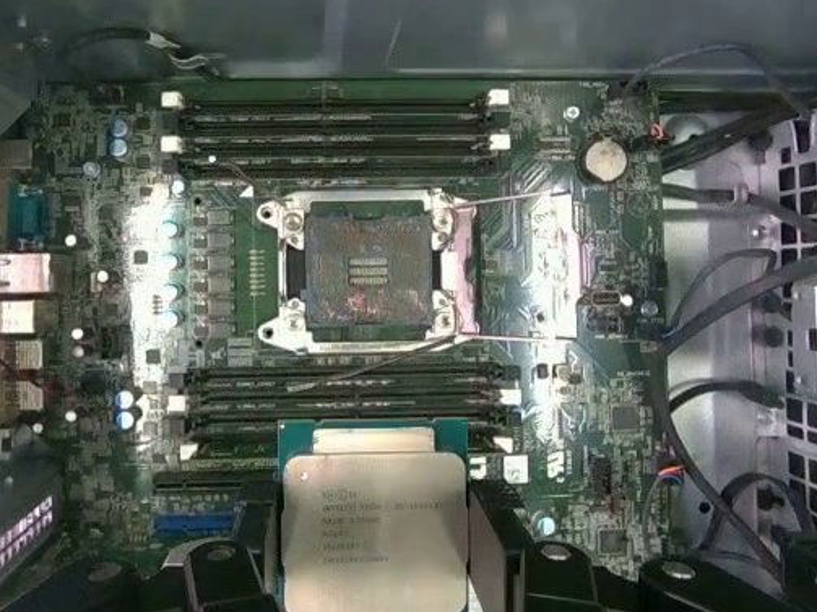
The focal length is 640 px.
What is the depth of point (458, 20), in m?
0.243
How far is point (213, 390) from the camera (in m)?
0.296
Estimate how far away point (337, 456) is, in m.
0.146
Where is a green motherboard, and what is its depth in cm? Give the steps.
Position in the image: (408, 249)
Edges: (2, 327), (663, 327)
Size in pixels = 663 - 2 = 661 px
Physical size ≈ 29.8 cm
Distance from the camera = focal length * physical size / size in pixels = 640 * 29.8 / 661 = 28.9 cm
